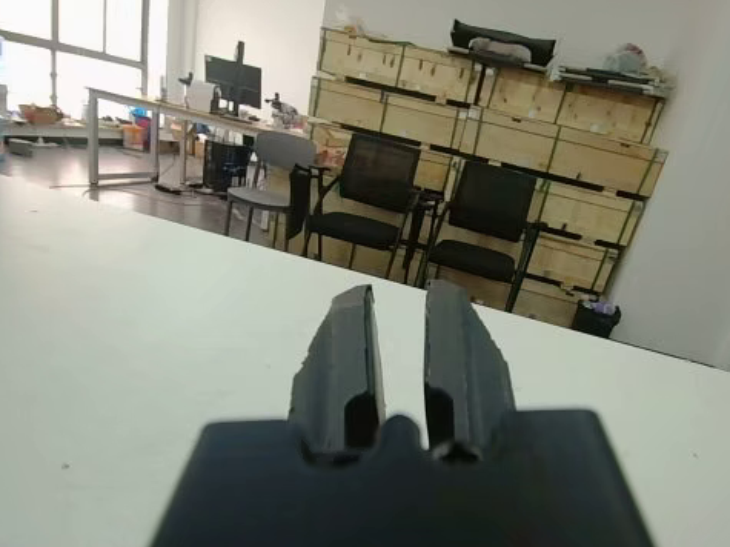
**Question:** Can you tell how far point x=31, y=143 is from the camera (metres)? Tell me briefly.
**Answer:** Maybe 4.07 metres.

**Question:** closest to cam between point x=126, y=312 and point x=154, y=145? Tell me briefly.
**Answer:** Point x=126, y=312, I think.

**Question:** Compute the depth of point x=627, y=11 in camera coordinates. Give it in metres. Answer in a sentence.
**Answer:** The depth is 2.66 metres.

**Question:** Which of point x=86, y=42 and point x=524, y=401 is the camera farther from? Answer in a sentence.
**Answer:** My answer is point x=86, y=42.

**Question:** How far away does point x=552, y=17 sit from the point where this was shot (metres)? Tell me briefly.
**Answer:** About 2.77 metres.

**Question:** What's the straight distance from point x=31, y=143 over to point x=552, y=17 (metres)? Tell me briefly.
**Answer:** Looks like 4.08 metres.

